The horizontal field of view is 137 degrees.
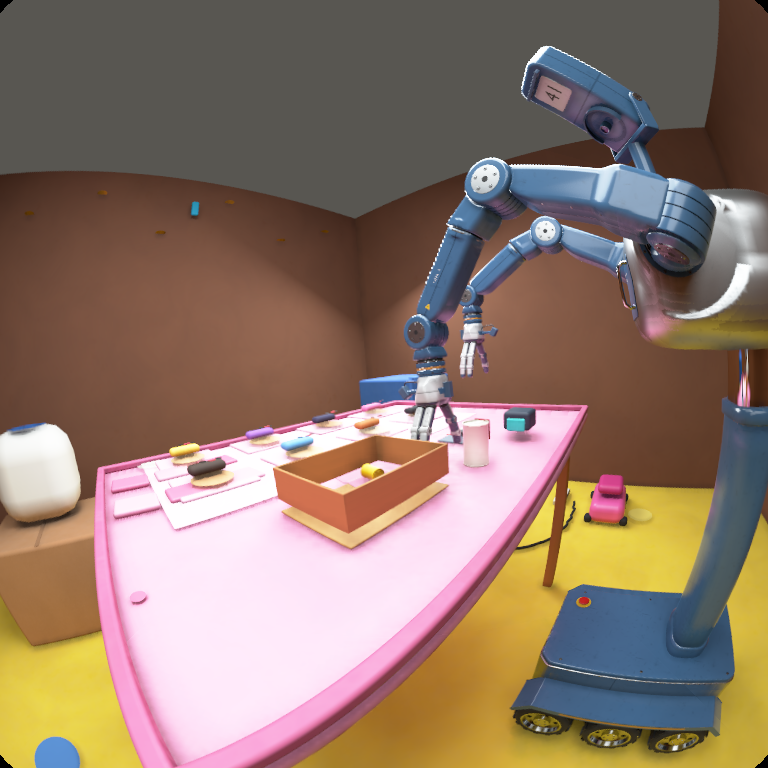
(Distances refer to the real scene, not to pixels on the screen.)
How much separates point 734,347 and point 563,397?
1.908 metres

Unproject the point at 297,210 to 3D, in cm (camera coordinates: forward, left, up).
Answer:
(262.0, 80.3, 161.2)

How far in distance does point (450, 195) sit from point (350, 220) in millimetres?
1179

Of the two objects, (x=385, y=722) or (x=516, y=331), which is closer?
(x=385, y=722)

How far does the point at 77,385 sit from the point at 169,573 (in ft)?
6.470

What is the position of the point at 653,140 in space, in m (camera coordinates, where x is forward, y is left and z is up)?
(1.218, -1.906, 1.722)

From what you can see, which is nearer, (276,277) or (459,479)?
(459,479)

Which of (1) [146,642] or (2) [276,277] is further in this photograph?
(2) [276,277]

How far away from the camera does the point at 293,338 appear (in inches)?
104.25

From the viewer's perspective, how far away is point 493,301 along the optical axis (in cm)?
232.9

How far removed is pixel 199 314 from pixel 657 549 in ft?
10.305

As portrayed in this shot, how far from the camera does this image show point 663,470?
1567mm

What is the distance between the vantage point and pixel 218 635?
20.7 cm

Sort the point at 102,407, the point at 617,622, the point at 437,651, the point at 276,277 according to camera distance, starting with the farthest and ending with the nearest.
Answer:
the point at 276,277
the point at 102,407
the point at 437,651
the point at 617,622

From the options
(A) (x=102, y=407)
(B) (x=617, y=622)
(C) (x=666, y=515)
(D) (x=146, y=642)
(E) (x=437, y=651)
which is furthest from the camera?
(A) (x=102, y=407)

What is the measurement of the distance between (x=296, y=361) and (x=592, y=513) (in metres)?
2.455

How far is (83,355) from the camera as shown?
1389mm

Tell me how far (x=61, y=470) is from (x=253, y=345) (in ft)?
5.602

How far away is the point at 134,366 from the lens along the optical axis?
166.8 centimetres

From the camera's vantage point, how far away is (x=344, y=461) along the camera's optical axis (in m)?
0.580

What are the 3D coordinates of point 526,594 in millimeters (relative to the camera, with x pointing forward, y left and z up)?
(1048, -592, -875)

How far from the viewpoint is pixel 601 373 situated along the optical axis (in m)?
1.850

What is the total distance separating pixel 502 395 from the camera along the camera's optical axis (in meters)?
2.377
